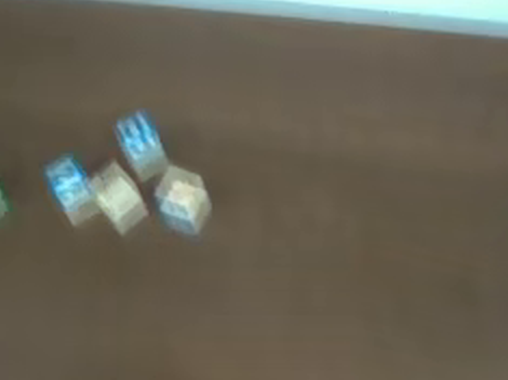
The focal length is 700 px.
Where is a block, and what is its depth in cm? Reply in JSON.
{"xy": [117, 188], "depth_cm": 58.1}
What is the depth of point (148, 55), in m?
0.676
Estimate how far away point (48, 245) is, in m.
0.602
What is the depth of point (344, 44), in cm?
66.0
